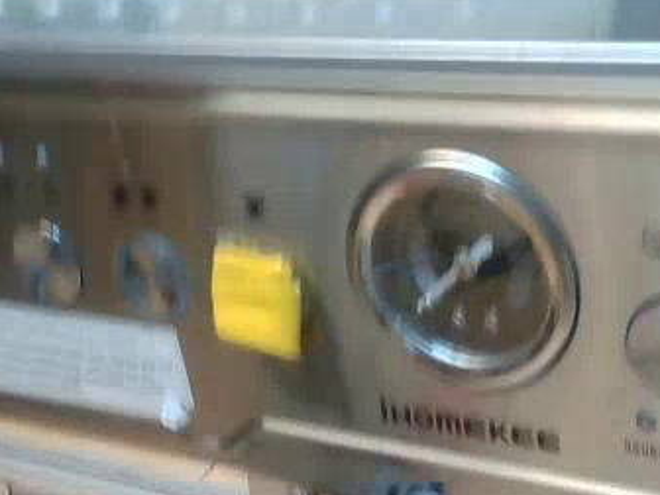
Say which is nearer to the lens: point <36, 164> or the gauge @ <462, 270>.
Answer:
gauge @ <462, 270>
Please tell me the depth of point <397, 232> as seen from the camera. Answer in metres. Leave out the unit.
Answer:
0.237
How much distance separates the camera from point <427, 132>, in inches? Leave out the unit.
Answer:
8.8
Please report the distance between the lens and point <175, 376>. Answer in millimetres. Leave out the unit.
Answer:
285
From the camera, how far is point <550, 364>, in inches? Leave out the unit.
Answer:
9.0
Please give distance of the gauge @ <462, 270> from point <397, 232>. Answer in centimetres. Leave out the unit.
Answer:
1.5
